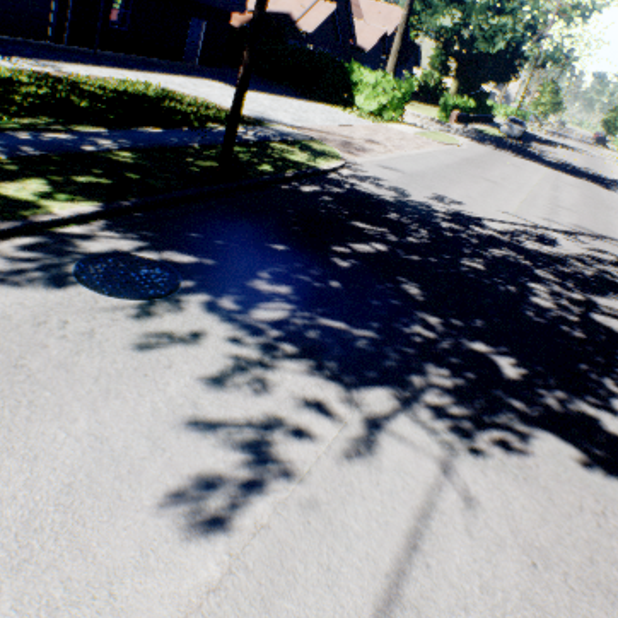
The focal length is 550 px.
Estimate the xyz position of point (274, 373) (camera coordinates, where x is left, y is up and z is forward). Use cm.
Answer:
(32, -57, 545)

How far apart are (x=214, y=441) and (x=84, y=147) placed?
7.24 m

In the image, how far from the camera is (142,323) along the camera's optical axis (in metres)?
5.60

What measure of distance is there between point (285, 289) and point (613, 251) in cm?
1139

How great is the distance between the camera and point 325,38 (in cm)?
3471

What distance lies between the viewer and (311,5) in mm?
32608

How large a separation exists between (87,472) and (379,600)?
205 centimetres

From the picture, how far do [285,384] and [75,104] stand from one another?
10.2 meters

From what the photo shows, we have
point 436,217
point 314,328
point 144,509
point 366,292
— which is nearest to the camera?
point 144,509

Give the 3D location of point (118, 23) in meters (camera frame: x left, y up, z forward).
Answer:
(11.30, 17.04, 30.81)

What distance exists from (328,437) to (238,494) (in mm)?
1014

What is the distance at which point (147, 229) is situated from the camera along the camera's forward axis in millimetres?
7585

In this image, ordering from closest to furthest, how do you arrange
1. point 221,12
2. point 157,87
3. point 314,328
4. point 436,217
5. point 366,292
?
point 314,328
point 366,292
point 436,217
point 157,87
point 221,12

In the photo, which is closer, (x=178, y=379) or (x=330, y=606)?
(x=330, y=606)

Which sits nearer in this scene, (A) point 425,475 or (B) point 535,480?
(A) point 425,475

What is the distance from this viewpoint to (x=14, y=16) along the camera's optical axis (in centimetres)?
1839

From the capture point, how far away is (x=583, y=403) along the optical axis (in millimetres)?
6552

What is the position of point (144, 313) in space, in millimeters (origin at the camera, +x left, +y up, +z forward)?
(1658, 6, 5760)

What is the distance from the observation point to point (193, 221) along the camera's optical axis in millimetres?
8303

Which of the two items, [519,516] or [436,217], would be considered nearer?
[519,516]

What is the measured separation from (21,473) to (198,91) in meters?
18.2

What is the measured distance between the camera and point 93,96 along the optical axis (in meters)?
13.8

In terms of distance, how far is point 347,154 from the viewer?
1631 centimetres
